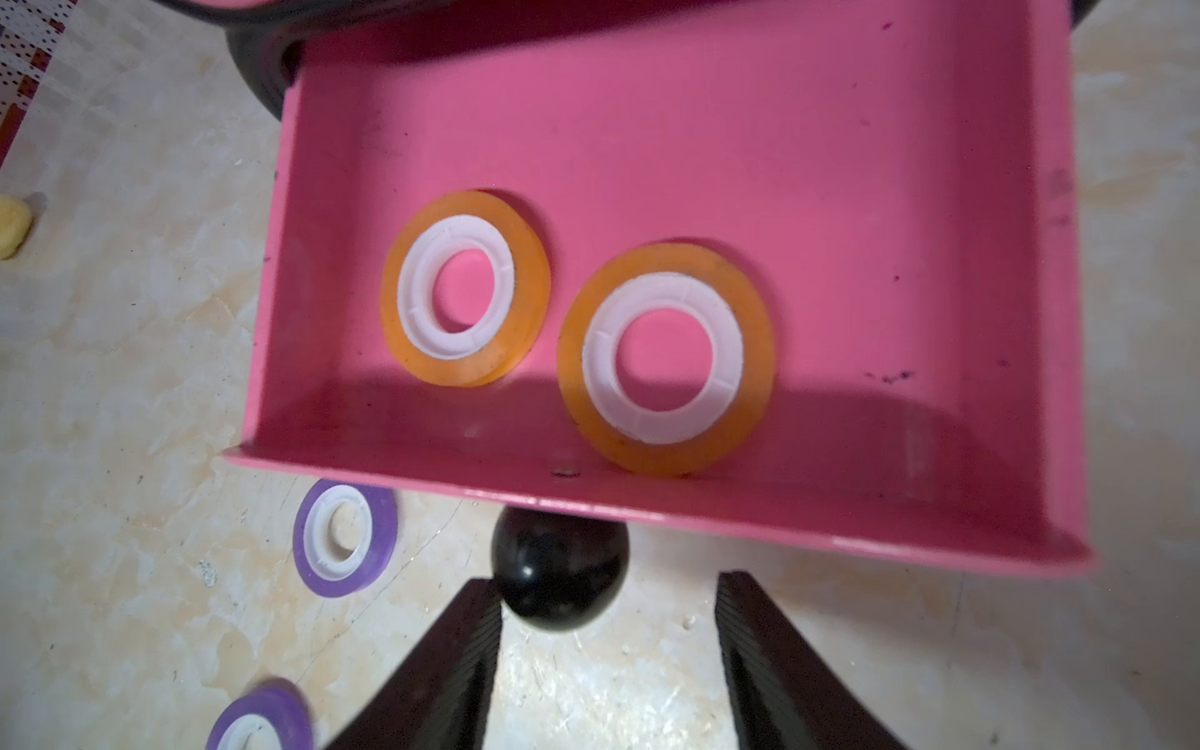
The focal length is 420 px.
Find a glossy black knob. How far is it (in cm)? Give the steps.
Position in the image: (560, 558)
Edges: (492, 562), (620, 581)
Size in the image = √((620 − 492)² + (581 − 562)²) = 129 px
True size ≈ 2.8 cm
Distance from the camera = focal length × true size / size in the image = 420 × 2.8 / 129 = 9.1 cm
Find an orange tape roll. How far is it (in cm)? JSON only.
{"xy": [469, 220], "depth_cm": 12.7}
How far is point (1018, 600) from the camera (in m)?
0.137
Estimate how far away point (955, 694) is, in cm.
13.6
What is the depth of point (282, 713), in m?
0.194
